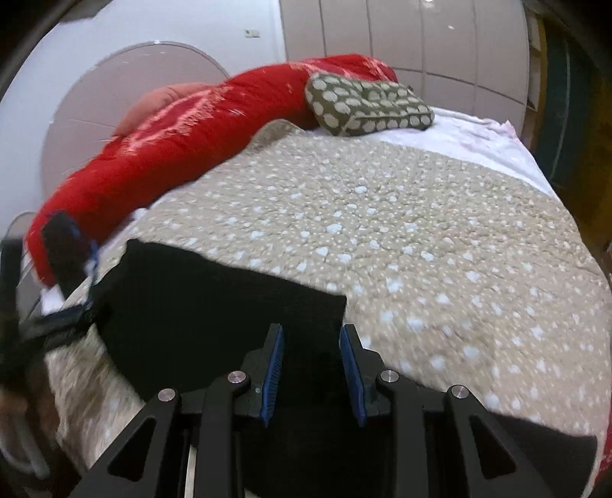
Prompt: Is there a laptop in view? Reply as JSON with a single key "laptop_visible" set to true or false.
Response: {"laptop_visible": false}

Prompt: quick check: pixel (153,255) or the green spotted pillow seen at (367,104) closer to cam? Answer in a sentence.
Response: Pixel (153,255) is closest.

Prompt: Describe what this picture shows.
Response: A black garment lies on a bed with a beige spotted cover, with a rolled red blanket and a green spotted pillow farther back and gripper fingers in front.

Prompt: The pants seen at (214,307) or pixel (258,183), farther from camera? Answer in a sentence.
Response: Pixel (258,183), it's more distant.

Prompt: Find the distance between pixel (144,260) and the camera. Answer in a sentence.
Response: It's about 9 inches away.

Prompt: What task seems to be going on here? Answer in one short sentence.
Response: A black garment seems to be getting folded on a bed.

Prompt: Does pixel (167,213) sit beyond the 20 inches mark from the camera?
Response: No.

